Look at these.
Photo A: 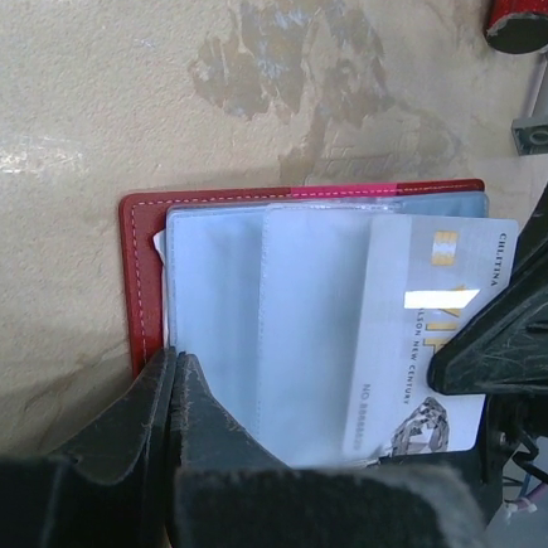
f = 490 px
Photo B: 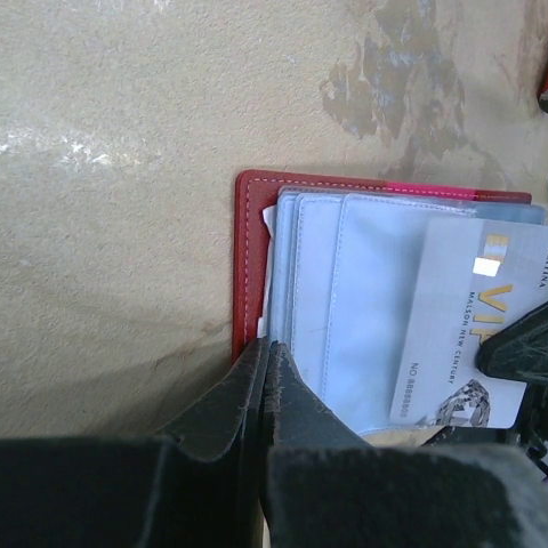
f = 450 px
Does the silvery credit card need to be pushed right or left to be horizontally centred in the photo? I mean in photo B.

left

